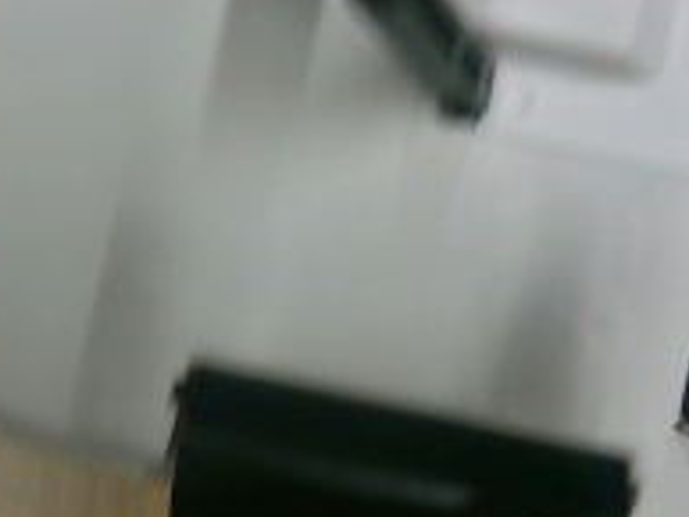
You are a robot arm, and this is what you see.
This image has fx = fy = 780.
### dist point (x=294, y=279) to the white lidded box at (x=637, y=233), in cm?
5.4 centimeters.

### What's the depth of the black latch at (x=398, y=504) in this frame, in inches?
4.6 inches.

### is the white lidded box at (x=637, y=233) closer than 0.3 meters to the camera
Yes.

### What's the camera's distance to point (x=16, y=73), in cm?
11.5 centimeters.

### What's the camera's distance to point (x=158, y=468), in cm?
11.7 centimeters.

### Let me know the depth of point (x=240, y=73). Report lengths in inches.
4.7 inches.

